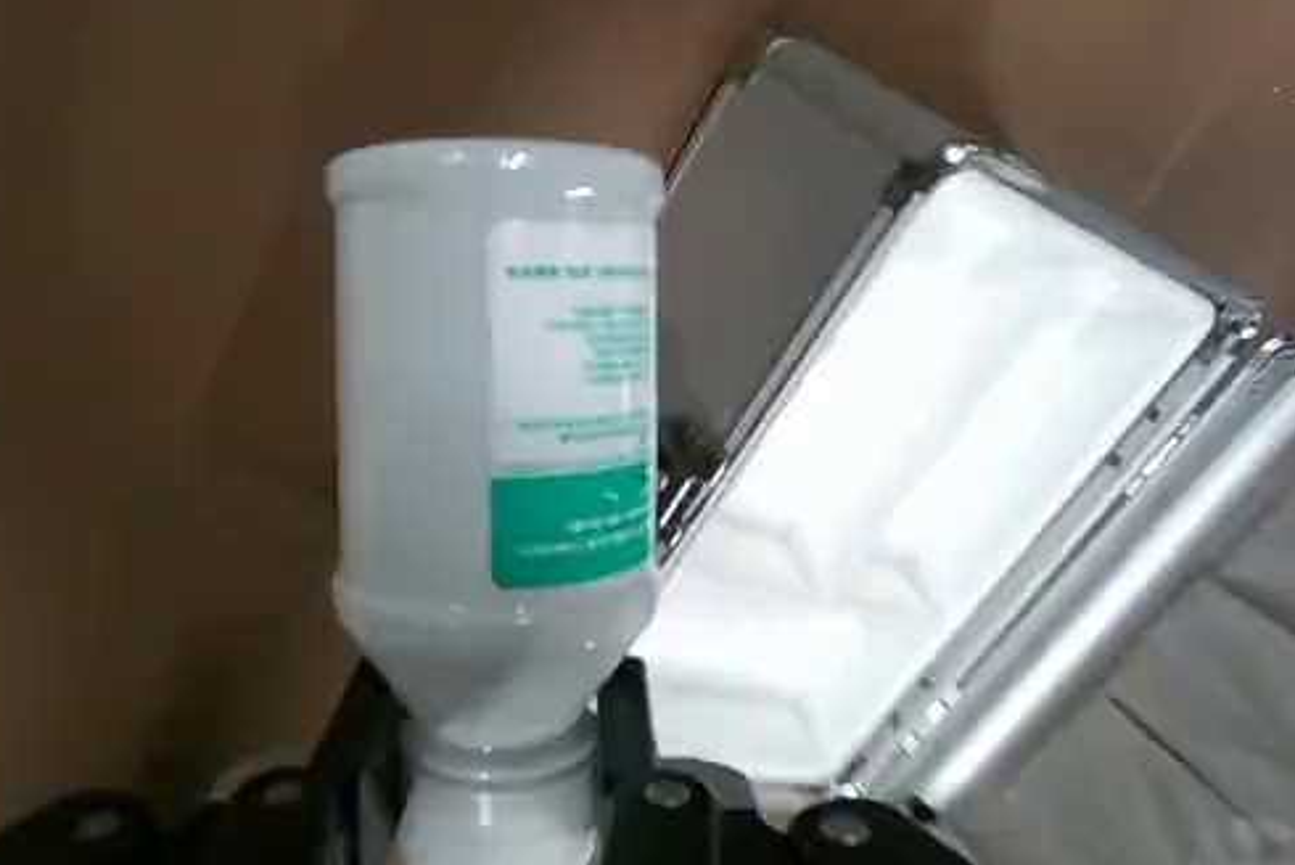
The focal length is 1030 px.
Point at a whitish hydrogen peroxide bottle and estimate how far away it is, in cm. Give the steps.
Pixel: (492, 585)
Edges: (342, 518), (651, 518)
Apparent span = 651 - 342 = 309 px
Physical span ≈ 4.0 cm
Distance = focal length · physical span / apparent span = 1030 · 4.0 / 309 = 13.3 cm
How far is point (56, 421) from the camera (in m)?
0.351
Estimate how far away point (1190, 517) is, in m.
0.357
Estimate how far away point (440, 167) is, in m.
0.120
